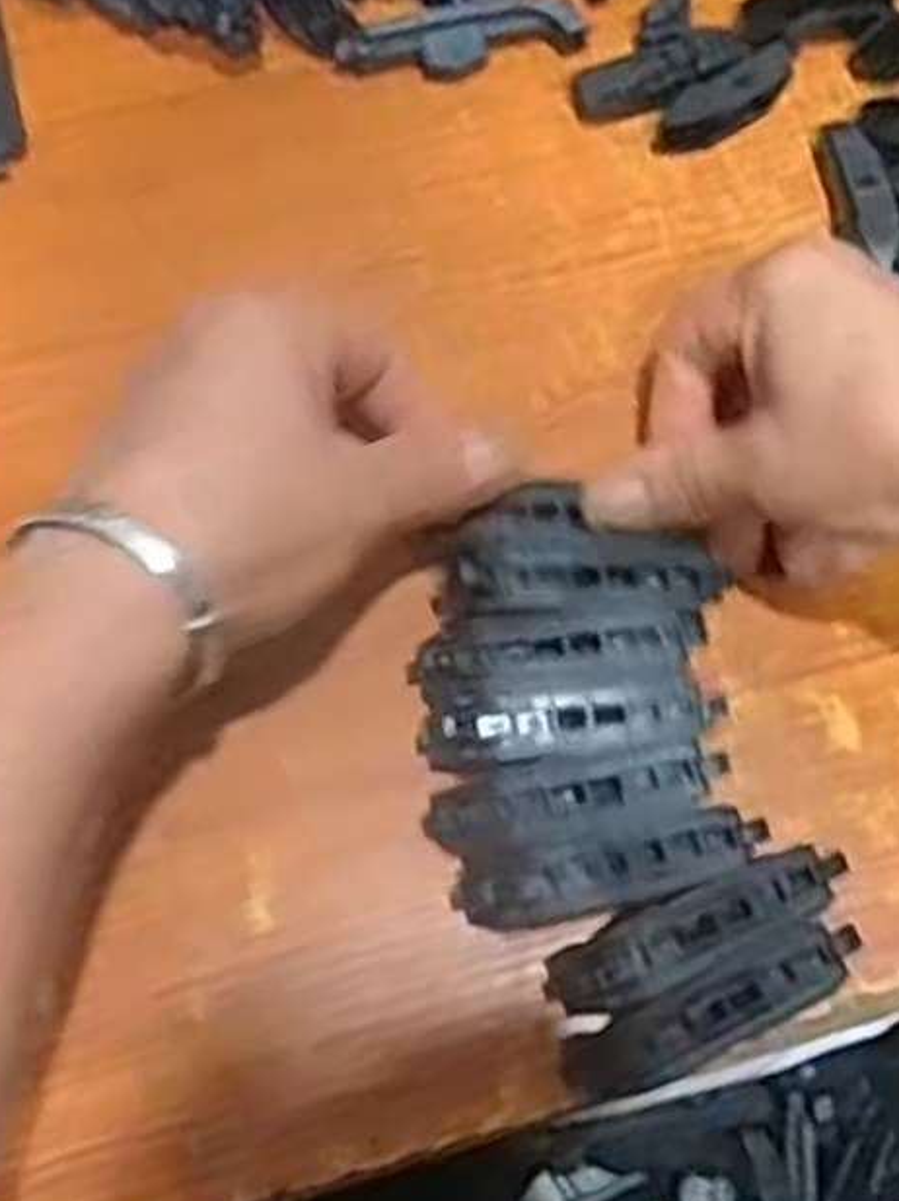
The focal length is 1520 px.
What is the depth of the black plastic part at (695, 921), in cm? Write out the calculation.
Edges: (546, 996), (846, 865)
Actual span ~ 8.1 cm
Apparent span = sqrt((846 - 546)**2 + (996 - 865)**2) = 327 px
Depth = focal length * actual span / apparent span = 1520 * 8.1 / 327 = 37.7 cm
